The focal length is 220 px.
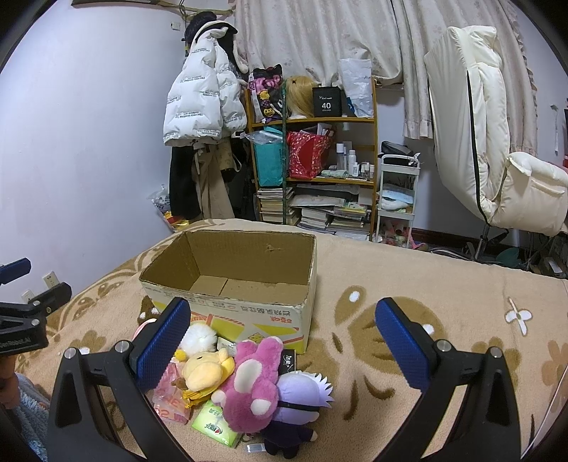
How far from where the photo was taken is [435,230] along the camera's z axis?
1169 millimetres

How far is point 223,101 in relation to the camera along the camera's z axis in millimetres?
922

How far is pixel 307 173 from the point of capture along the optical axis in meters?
1.118

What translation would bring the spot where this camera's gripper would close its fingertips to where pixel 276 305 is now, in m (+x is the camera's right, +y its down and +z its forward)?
(-0.008, 0.036, 0.090)

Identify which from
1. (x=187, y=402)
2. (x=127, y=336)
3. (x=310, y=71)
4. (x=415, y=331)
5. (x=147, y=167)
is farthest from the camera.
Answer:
(x=147, y=167)

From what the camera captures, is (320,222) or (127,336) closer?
(127,336)

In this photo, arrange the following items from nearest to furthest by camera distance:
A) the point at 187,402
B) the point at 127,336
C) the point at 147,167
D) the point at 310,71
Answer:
the point at 187,402 < the point at 127,336 < the point at 310,71 < the point at 147,167

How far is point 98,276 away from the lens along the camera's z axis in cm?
94.7

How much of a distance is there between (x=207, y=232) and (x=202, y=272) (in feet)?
0.339

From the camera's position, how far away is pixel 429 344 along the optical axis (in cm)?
6.1

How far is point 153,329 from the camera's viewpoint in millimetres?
72

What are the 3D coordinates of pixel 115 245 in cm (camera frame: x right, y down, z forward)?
(-100.6, 6.1, 104.0)

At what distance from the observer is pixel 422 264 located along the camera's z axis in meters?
0.414

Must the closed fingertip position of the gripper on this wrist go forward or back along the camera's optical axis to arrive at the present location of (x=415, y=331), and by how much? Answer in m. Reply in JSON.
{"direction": "back", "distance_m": 0.059}

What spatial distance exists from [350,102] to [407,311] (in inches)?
38.57

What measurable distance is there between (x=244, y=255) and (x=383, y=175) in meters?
1.027

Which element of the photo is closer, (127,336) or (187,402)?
(187,402)

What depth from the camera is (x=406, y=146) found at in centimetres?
104.0

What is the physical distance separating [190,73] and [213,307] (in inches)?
43.98

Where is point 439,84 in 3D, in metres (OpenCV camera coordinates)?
(0.696, -0.672, 0.606)

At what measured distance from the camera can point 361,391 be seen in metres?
0.207

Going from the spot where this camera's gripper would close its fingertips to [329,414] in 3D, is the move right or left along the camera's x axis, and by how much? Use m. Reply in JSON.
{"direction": "right", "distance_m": 0.052}

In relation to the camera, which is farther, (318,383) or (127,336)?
(127,336)

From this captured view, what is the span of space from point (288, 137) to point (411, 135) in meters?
0.648

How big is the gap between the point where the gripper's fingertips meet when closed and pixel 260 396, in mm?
118

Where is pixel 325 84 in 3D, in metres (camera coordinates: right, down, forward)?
(0.226, -0.813, 0.958)

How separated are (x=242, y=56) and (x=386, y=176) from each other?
1174 mm
